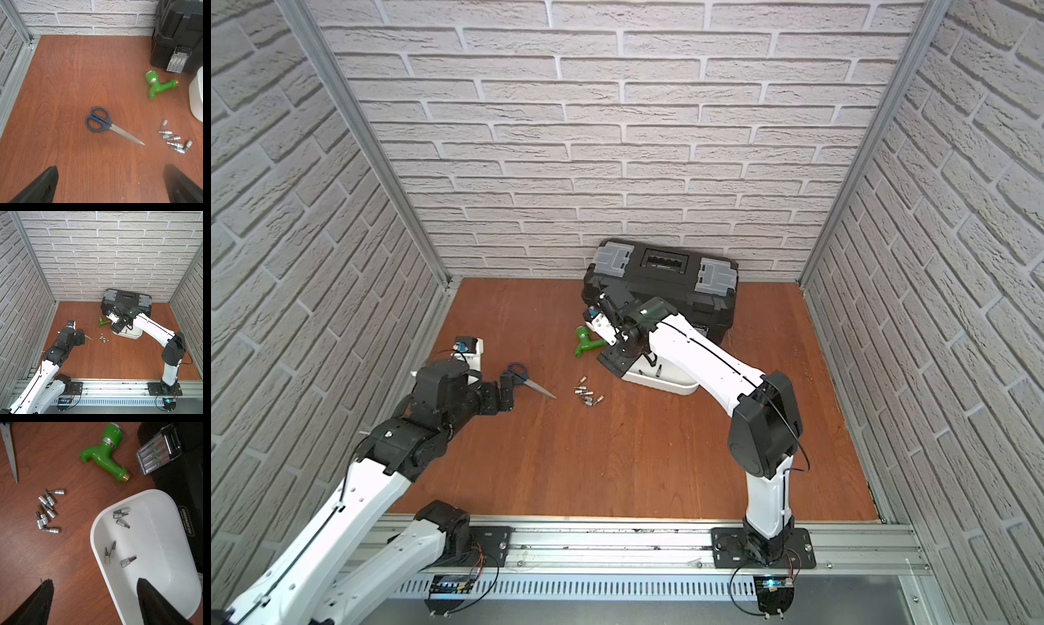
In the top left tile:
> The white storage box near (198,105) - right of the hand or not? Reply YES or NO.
YES
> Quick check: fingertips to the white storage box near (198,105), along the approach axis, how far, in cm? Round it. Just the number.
20
